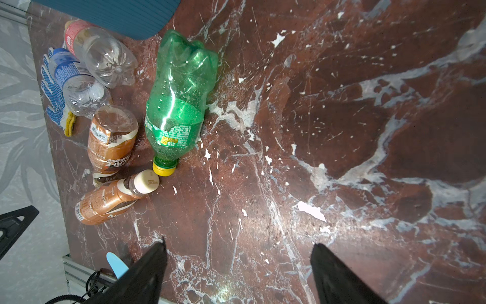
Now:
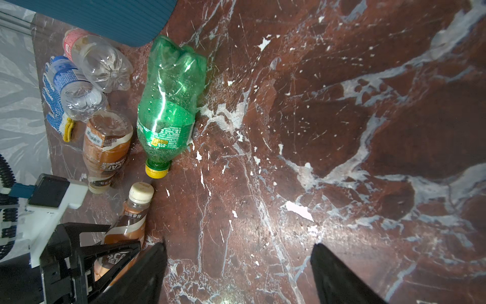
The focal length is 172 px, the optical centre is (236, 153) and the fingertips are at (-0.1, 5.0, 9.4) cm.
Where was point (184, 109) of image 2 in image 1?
[194, 107]
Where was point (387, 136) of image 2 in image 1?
[406, 138]
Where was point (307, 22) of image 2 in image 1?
[325, 17]
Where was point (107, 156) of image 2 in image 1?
[113, 152]
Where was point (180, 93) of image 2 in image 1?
[191, 91]
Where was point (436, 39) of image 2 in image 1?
[464, 39]
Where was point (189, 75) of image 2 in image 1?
[201, 72]
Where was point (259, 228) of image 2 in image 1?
[270, 227]
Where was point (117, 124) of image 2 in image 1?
[123, 120]
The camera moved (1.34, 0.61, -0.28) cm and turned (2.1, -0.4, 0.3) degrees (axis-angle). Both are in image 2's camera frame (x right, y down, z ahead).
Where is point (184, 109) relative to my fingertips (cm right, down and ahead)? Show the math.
Same point in image 1: (194, 107)
Lens distortion: small, but non-square pixels can throw off triangulation
Estimated depth: about 18.1 cm
Right of the camera: about -5.5 cm
Down from the camera: about -4.4 cm
From the fingertips = (right, down, depth) - fingertips = (-5.5, -4.4, 18.1) - (-0.1, 5.0, 9.4) = (-5.4, -9.4, 8.7) cm
Between the fingers? no
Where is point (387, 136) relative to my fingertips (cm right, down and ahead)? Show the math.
Same point in image 1: (406, 138)
Lens distortion: small
Without the rotation = (406, 138) rotated by (-2.1, 0.4, -0.3) degrees = (408, 143)
Parallax in x = 408 - 387 = 21 px
Pixels from centre = 408 - 236 = 172 px
Depth = (focal length * move right - pixels from centre * move ahead) / parallax = (172 * 1.34 - 172 * (-0.28)) / 21 = (230.48 - (-48.16)) / 21 = 278.64 / 21 = 13.3 cm
Right of the camera = (x - centre x) * depth / focal length = (387 - 236) * 13.3 / 172 = 11.7 cm
Down from the camera = (y - centre y) * depth / focal length = (136 - 153) * 13.3 / 172 = -1.3 cm
From the fingertips = (right, down, depth) - fingertips = (11.7, -1.3, 13.3) - (-0.1, 5.0, 9.4) = (11.8, -6.3, 3.9) cm
Between the fingers? no
